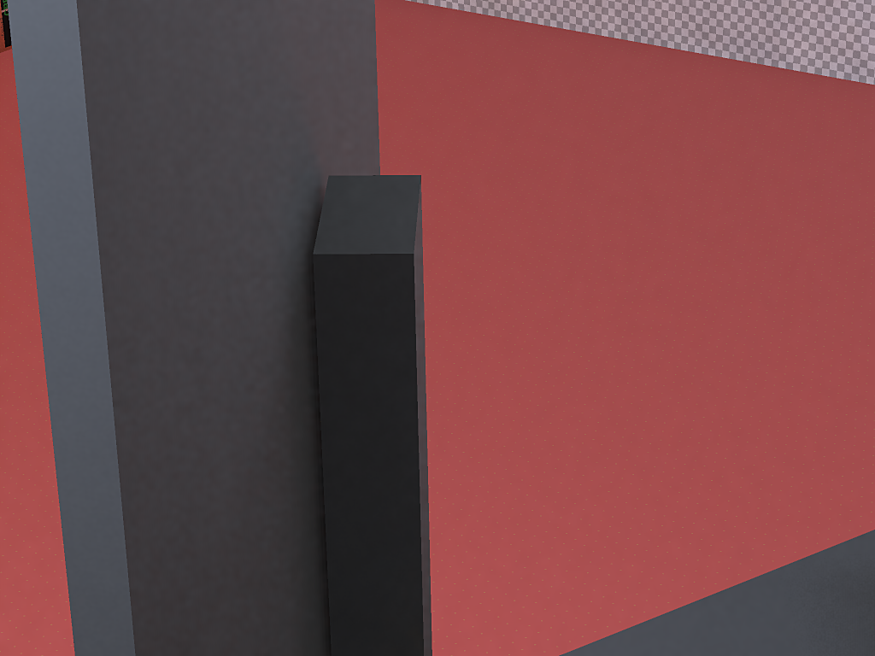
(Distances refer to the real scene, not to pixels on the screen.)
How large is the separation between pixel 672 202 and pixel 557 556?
1.054 metres

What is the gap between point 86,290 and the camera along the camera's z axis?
10.51 inches

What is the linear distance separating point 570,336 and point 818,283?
1.256ft

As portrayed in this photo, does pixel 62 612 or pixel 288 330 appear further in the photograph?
pixel 62 612

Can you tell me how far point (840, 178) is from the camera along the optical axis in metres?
3.370

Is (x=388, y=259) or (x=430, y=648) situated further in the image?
(x=430, y=648)

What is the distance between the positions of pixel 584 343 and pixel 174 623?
2529 mm

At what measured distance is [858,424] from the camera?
2.622 m

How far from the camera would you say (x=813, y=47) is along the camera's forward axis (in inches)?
150.30

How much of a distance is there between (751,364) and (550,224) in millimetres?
538

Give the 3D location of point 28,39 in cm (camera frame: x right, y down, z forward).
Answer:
(-4.7, -3.3, 25.4)

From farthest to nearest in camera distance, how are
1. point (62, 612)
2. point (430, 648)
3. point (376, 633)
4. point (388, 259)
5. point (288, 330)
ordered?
1. point (62, 612)
2. point (430, 648)
3. point (376, 633)
4. point (388, 259)
5. point (288, 330)

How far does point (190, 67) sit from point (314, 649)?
0.245 meters

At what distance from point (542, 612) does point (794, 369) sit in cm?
65.7

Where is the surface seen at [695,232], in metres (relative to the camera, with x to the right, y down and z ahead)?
(0.374, -0.138, 3.180)

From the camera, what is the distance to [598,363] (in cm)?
278.8

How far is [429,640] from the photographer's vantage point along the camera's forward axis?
0.632 meters

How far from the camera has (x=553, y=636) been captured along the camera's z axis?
7.252ft

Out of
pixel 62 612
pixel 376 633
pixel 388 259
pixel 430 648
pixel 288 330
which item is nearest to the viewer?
pixel 288 330

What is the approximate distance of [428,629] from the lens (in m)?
0.626

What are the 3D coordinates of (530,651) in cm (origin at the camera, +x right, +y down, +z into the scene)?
(9.3, 32.3, 218.7)

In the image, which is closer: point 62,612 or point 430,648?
point 430,648

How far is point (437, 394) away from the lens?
8.911 ft
